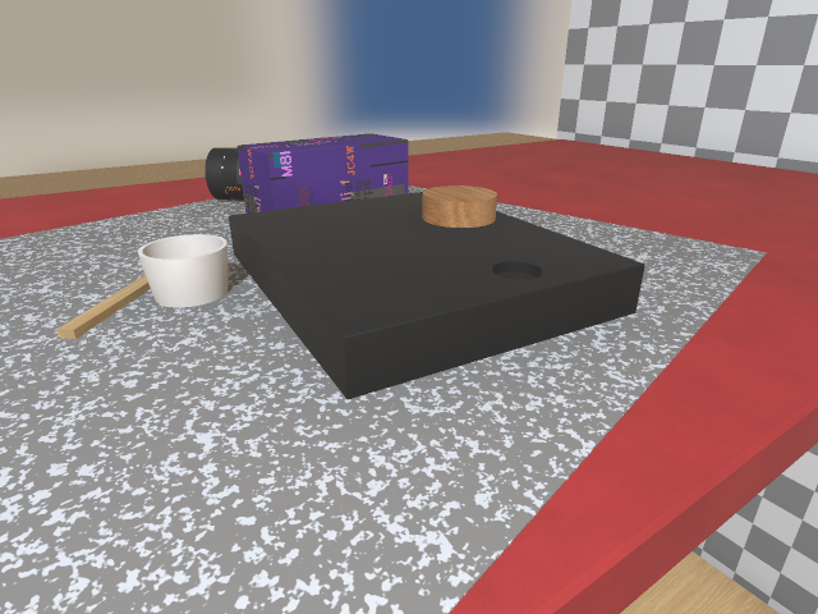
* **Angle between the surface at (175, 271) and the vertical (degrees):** 6
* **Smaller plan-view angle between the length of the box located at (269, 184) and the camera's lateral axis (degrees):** 39
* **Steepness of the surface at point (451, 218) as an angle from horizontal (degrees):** 90
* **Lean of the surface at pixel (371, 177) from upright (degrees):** 0
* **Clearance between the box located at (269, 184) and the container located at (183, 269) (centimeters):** 8
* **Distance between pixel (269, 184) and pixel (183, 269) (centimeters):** 12
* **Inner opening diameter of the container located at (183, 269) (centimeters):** 4
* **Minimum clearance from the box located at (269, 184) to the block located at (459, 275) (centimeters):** 2
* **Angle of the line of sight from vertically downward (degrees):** 65
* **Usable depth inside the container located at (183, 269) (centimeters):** 2
